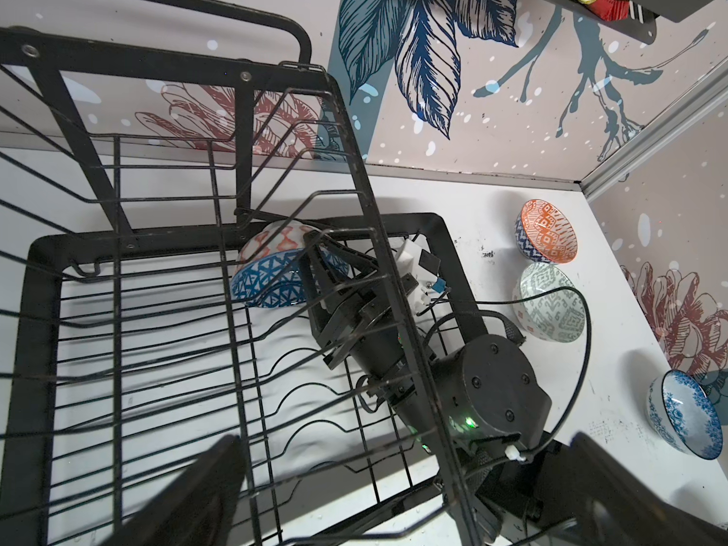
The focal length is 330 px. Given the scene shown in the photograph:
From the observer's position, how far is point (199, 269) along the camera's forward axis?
0.373m

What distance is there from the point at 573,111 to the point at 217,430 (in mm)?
690

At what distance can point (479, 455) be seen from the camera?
227 mm

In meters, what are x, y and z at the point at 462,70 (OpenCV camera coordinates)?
(0.142, -0.272, 0.448)

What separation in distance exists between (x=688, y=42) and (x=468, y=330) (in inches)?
21.81

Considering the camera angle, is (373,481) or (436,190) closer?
(373,481)

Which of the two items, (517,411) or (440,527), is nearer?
(517,411)

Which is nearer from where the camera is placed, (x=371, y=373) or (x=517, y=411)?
(x=517, y=411)

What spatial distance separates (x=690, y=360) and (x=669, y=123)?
43.5cm

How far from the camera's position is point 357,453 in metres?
0.343

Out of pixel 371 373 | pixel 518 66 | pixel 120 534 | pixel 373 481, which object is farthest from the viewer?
pixel 518 66

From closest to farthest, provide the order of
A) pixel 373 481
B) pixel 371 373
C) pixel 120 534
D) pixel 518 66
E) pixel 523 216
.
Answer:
pixel 120 534 → pixel 371 373 → pixel 373 481 → pixel 518 66 → pixel 523 216

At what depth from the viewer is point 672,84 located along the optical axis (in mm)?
514

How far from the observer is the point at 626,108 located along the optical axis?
551 mm

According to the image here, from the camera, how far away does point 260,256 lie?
0.304m

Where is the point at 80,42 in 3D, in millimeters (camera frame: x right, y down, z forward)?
(-138, -106, 175)

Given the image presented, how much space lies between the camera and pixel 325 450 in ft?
1.103

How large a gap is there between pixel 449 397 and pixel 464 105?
17.80 inches

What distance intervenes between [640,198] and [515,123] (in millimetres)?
353

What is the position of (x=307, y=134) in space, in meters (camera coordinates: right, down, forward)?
(-0.081, -0.195, 0.498)

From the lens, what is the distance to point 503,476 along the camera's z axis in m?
0.240

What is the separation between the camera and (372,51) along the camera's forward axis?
40.9 cm

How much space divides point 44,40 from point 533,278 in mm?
550
